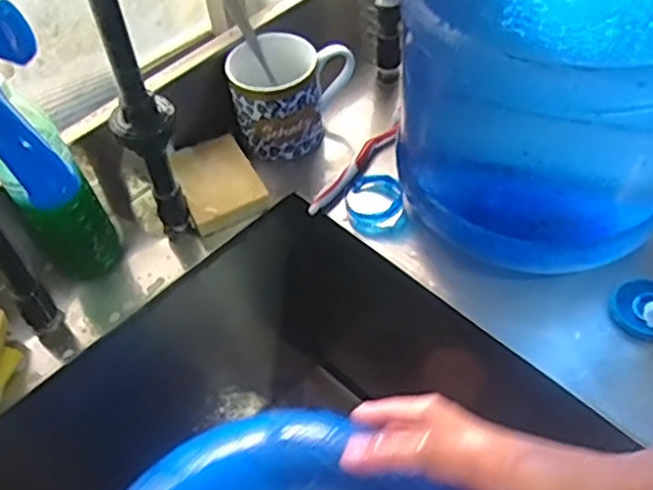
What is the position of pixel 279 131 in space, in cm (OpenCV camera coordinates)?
(-4.8, -11.5, 69.1)

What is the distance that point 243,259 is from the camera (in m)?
0.982

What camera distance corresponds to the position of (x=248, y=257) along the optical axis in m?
0.980

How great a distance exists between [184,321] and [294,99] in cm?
43.7

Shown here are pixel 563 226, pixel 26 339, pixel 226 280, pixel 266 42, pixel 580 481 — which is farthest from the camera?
pixel 226 280

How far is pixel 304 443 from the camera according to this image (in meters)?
0.387

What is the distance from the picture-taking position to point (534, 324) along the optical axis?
584 millimetres

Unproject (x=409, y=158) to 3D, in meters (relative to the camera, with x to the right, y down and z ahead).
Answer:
(0.077, -0.080, 0.633)

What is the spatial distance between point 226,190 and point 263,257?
31.0 cm

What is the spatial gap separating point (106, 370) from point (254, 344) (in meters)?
0.206

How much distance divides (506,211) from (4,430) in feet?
2.162

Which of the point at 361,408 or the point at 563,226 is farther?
the point at 563,226

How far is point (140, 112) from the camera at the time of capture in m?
0.553

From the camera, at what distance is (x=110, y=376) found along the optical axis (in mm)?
926

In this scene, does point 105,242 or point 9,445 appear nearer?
point 105,242

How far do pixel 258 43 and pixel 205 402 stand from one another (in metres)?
0.511

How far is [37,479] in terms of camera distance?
837 mm

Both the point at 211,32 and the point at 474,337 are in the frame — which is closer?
the point at 474,337

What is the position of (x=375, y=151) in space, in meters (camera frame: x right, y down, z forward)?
(0.052, -0.099, 0.720)

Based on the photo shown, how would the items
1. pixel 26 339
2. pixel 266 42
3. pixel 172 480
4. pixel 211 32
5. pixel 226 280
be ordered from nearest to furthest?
pixel 172 480 → pixel 26 339 → pixel 266 42 → pixel 211 32 → pixel 226 280

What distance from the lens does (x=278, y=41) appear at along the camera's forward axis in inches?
27.43

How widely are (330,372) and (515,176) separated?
485 mm

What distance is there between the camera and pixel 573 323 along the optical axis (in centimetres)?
58.5
